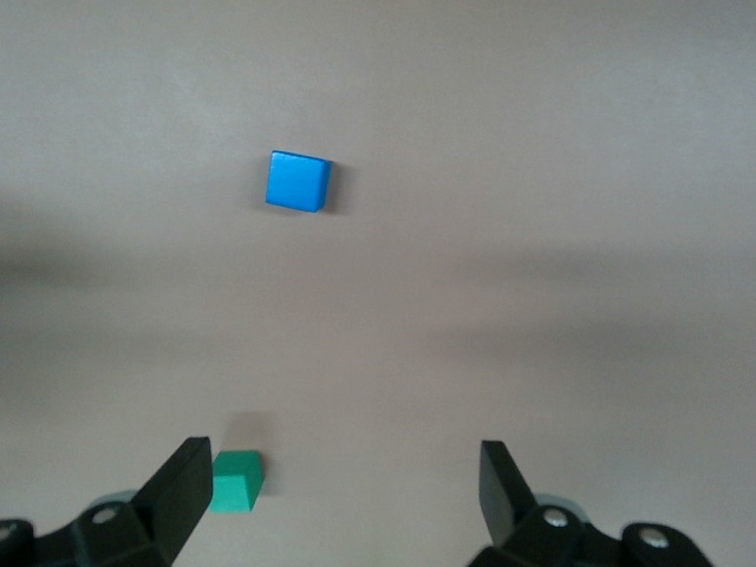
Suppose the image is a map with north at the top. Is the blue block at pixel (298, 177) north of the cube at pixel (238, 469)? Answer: yes
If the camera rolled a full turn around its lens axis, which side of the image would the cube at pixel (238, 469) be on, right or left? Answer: left
